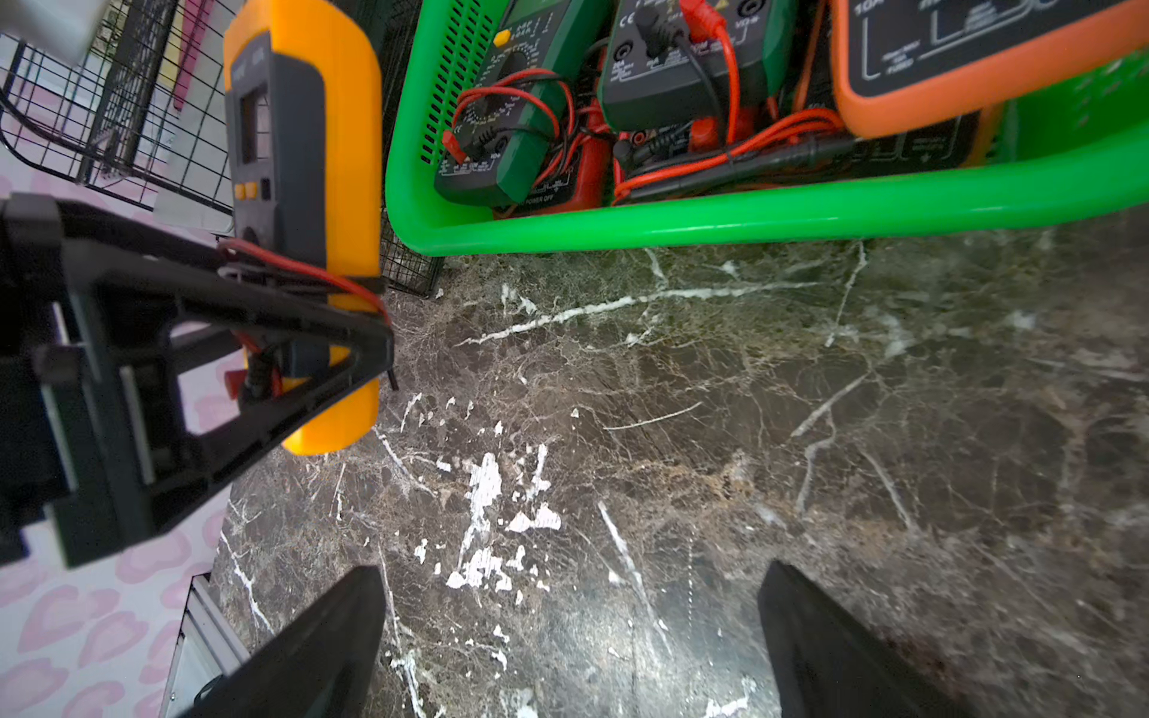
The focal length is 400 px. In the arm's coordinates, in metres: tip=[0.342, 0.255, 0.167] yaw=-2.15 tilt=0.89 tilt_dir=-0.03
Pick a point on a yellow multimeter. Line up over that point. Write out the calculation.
Yellow multimeter: pixel (312, 124)
Where the gripper would land: (724, 528)
Error right in the picture ≈ -0.071 m
Error up in the picture ≈ 0.125 m
Picture right, in the arm's axes = (cos(yaw), sin(yaw)) = (cos(-2.15), sin(-2.15)) = (-0.547, -0.837)
Picture up, in the arm's axes = (-sin(yaw), cos(yaw)) = (0.837, -0.547)
Move = error right × picture right + error up × picture up = -0.071 × (-0.547, -0.837) + 0.125 × (0.837, -0.547) = (0.143, -0.009) m
Target = tip + move = (0.342, 0.255) + (0.143, -0.009) = (0.485, 0.246) m
Length of the move = √(0.143² + (-0.009)²) = 0.143 m
Lined up before moving (within 0.02 m)? 0.143 ≥ 0.02, so no
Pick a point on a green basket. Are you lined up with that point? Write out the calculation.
Green basket: pixel (745, 217)
Where the gripper would land: (724, 528)
Error right in the picture ≈ 0.040 m
Error up in the picture ≈ 0.107 m
Picture right, in the arm's axes = (cos(yaw), sin(yaw)) = (cos(-2.15), sin(-2.15)) = (-0.547, -0.837)
Picture up, in the arm's axes = (-sin(yaw), cos(yaw)) = (0.837, -0.547)
Move = error right × picture right + error up × picture up = 0.040 × (-0.547, -0.837) + 0.107 × (0.837, -0.547) = (0.068, -0.092) m
Target = tip + move = (0.342, 0.255) + (0.068, -0.092) = (0.410, 0.163) m
Length of the move = √(0.068² + (-0.092)²) = 0.114 m
Lined up (within 0.02 m)? 0.114 ≥ 0.02, so no
